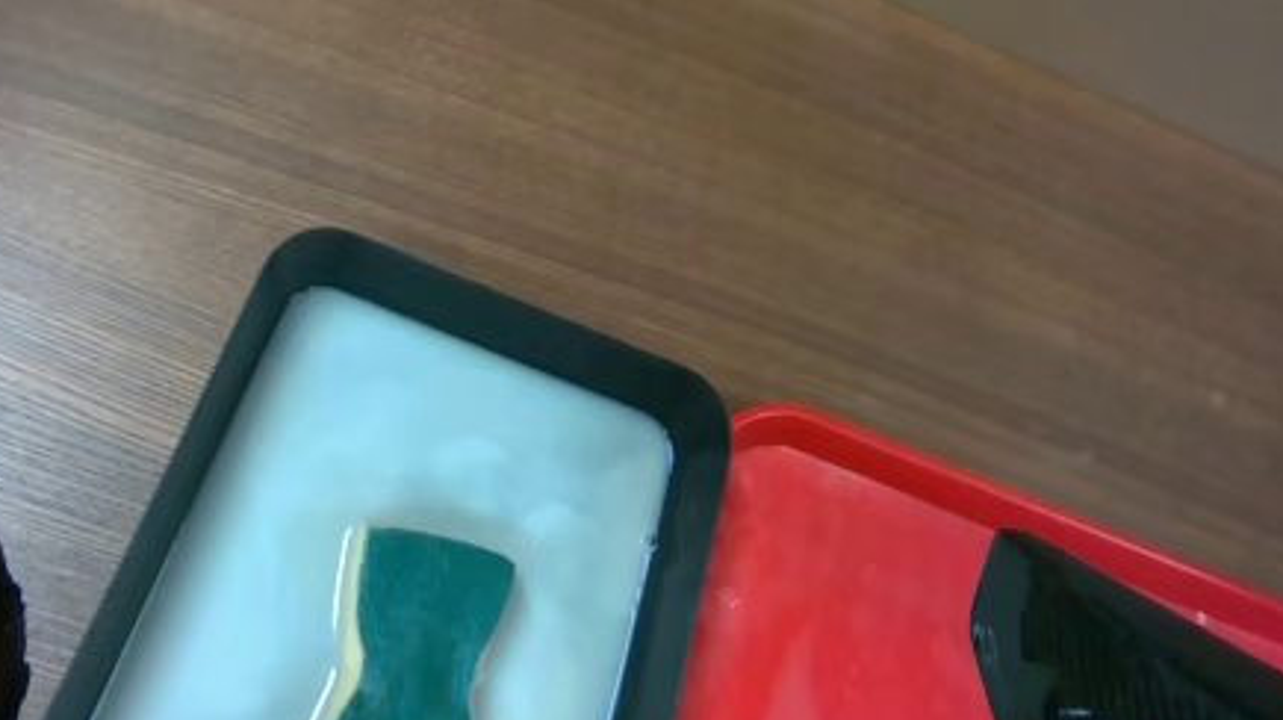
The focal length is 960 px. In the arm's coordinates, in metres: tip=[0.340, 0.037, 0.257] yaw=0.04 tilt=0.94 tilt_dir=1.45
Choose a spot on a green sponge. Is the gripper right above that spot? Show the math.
Green sponge: at (423, 582)
Spot straight below the gripper: (322, 687)
Gap right in the image ≈ 0.029 m
Gap up in the image ≈ 0.032 m
Image right, in the arm's axes = (cos(yaw), sin(yaw)) = (cos(0.04), sin(0.04)) = (0.999, 0.040)
Image up, in the arm's axes = (-sin(yaw), cos(yaw)) = (-0.040, 0.999)
Move = gap right · image right + gap up · image up = 0.029 · (0.999, 0.040) + 0.032 · (-0.040, 0.999) = (0.028, 0.033) m
Goal = tip + move = (0.340, 0.037) + (0.028, 0.033) = (0.368, 0.070) m
Distance to move = √(0.028² + 0.033²) = 0.043 m
Lined up (within 0.02 m)? 0.043 ≥ 0.02, so no
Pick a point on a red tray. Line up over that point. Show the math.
Red tray: at (836, 689)
Spot straight below the gripper: (322, 687)
Gap right in the image ≈ 0.196 m
Gap up in the image ≈ 0.002 m
Image right, in the arm's axes = (cos(yaw), sin(yaw)) = (cos(0.04), sin(0.04)) = (0.999, 0.040)
Image up, in the arm's axes = (-sin(yaw), cos(yaw)) = (-0.040, 0.999)
Move = gap right · image right + gap up · image up = 0.196 · (0.999, 0.040) + 0.002 · (-0.040, 0.999) = (0.196, 0.010) m
Goal = tip + move = (0.340, 0.037) + (0.196, 0.010) = (0.536, 0.047) m
Distance to move = √(0.196² + 0.010²) = 0.196 m
Lined up already (within 0.02 m)? 0.196 ≥ 0.02, so no
